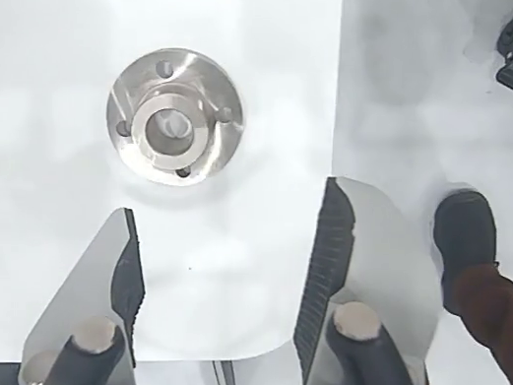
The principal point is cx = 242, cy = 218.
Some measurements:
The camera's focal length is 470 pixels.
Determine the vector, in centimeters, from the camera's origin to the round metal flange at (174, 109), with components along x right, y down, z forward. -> (-2.1, -3.9, 17.6)
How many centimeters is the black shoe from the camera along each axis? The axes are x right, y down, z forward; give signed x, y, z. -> (42.5, 2.4, 84.0)
